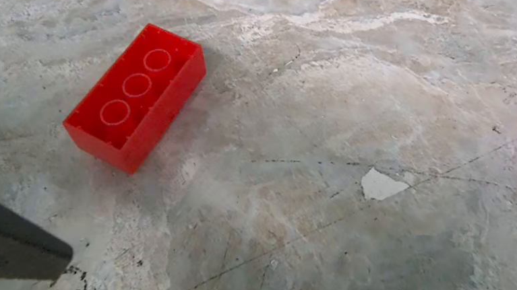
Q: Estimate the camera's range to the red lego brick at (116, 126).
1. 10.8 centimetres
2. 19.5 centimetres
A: 2.
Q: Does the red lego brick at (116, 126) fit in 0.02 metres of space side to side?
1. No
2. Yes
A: 1.
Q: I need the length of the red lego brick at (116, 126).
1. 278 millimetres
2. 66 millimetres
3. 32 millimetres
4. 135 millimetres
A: 2.
